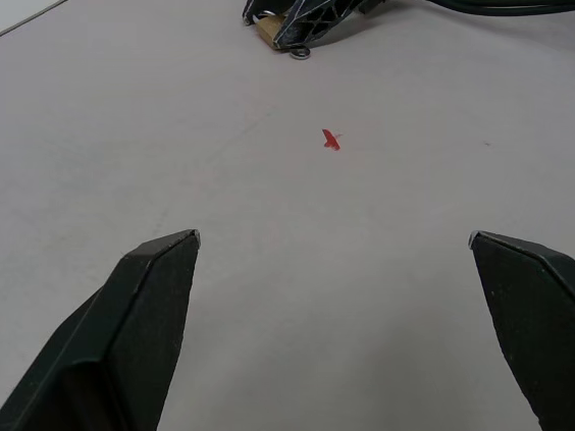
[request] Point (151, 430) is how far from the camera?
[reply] approximately 7.1 cm
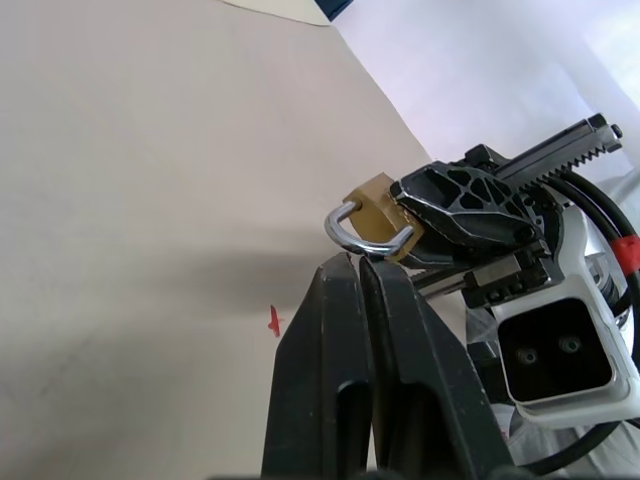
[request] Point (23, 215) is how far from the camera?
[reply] approximately 13.5 cm
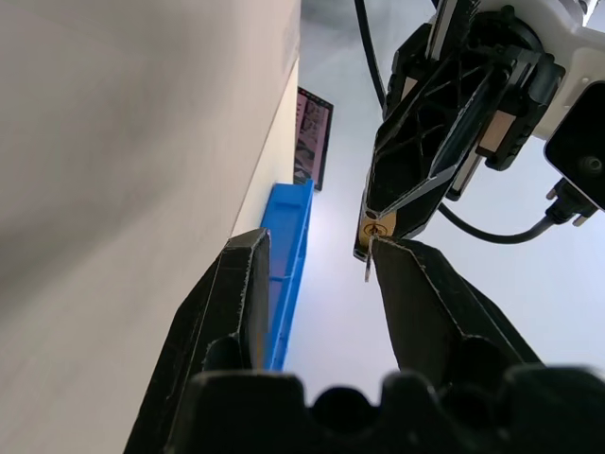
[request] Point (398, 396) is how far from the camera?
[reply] approximately 5.7 cm
